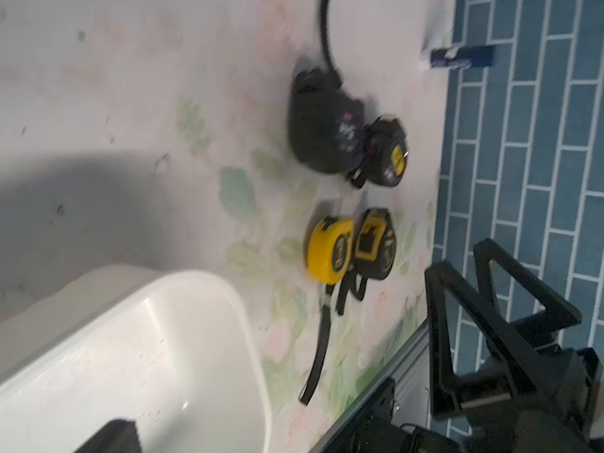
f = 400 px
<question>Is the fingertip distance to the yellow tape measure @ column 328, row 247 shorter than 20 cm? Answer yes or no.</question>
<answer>no</answer>
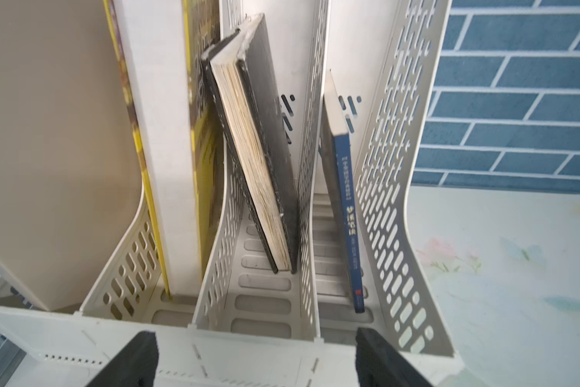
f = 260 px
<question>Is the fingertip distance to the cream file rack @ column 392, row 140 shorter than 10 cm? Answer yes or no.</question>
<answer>no</answer>
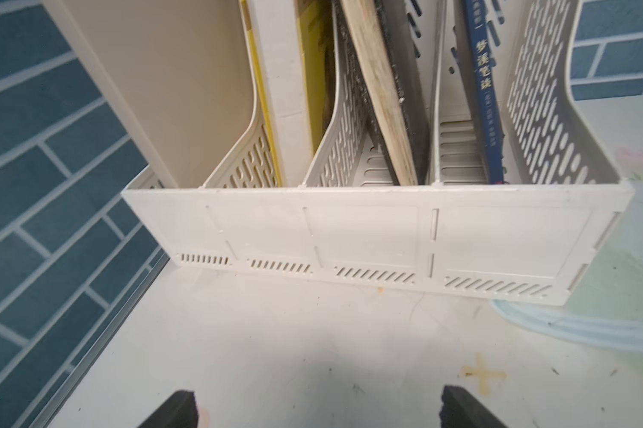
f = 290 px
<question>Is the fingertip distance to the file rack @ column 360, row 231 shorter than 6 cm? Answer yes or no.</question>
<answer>no</answer>
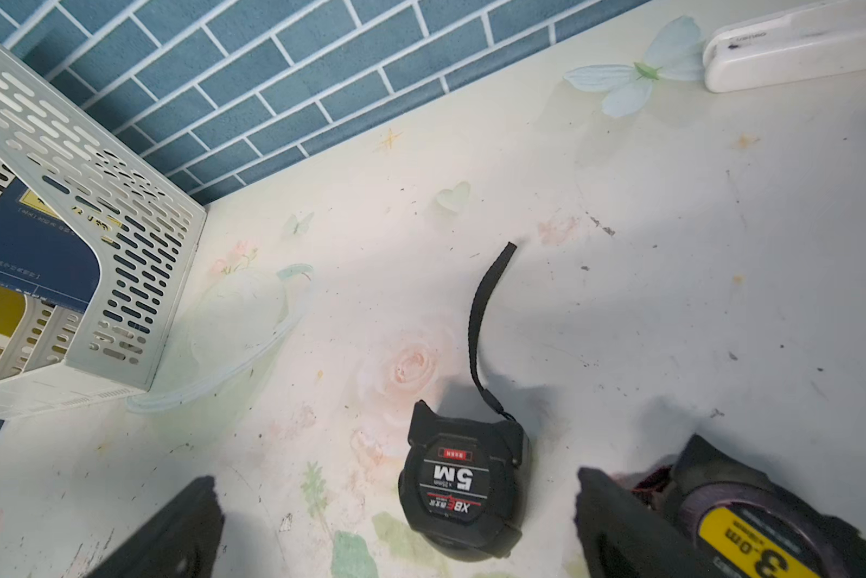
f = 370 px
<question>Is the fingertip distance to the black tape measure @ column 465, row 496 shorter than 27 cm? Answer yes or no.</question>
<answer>yes</answer>
